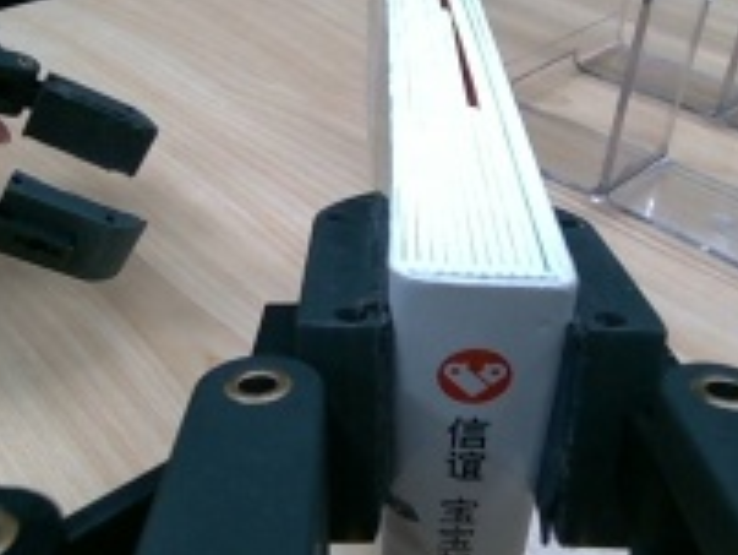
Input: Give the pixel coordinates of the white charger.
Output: not in frame
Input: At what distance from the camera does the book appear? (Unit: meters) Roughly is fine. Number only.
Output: 0.09
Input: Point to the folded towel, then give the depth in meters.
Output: folded towel not visible
